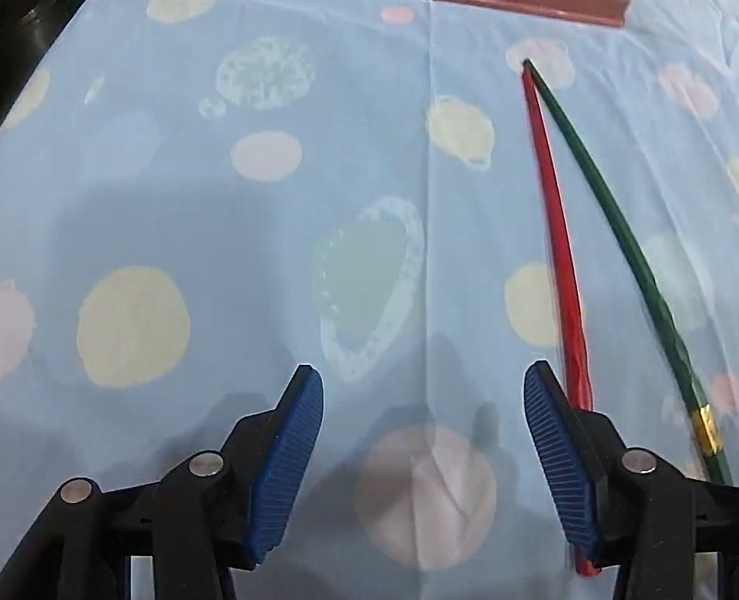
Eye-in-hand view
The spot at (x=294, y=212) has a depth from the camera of 7.0 in.
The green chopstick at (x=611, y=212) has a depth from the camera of 7.4 in.
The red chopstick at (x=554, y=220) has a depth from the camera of 7.2 in.
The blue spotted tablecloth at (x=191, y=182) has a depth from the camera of 7.1 in.
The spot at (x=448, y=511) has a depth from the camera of 5.5 in.
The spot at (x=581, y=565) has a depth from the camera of 5.1 in.
